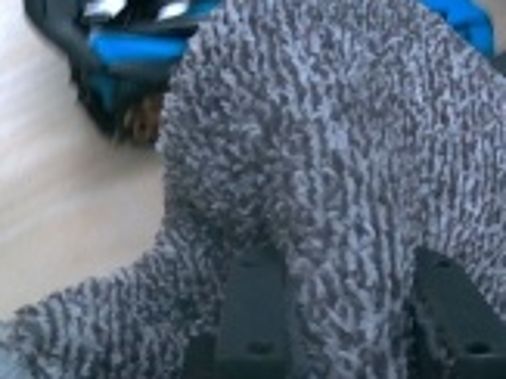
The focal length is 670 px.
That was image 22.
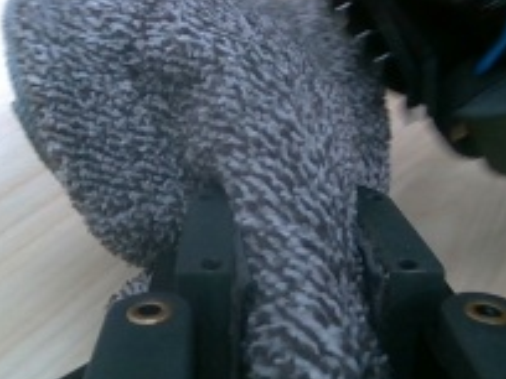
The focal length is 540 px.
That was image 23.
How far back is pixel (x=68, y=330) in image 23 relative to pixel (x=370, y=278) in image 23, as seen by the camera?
0.098 m
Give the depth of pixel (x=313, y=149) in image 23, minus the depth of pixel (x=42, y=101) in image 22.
-0.118 m
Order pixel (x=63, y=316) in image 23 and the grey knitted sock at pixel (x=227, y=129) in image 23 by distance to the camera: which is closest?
The grey knitted sock at pixel (x=227, y=129) in image 23
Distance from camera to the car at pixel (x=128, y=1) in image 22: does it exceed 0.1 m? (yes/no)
Yes
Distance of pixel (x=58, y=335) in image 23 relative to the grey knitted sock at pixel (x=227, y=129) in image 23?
0.119 m
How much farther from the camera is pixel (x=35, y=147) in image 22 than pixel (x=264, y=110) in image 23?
0.105 m
